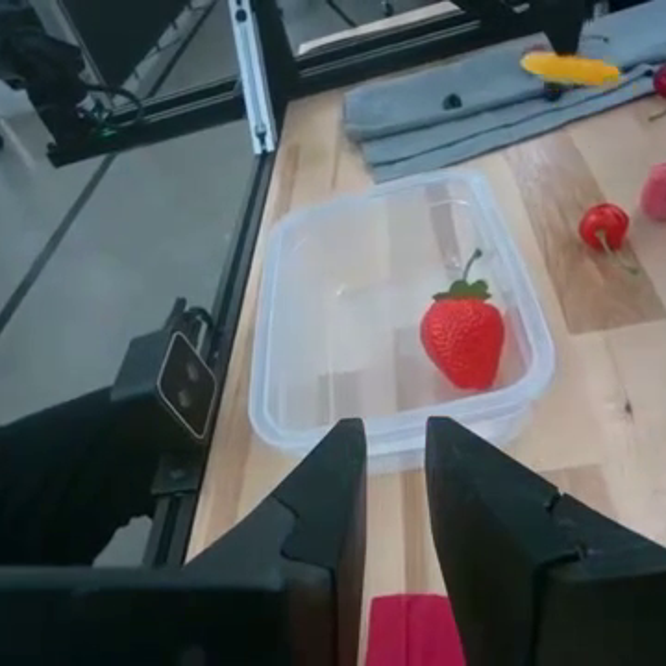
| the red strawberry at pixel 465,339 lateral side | right |
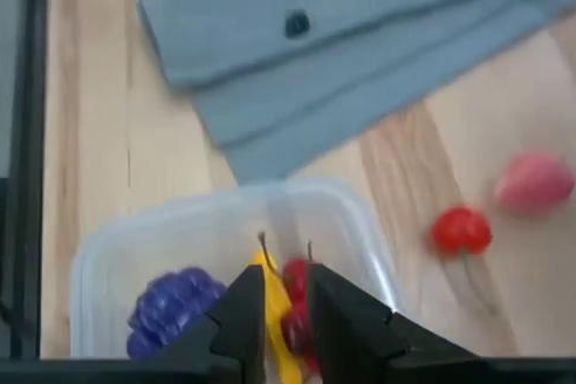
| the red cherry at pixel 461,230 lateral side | right |
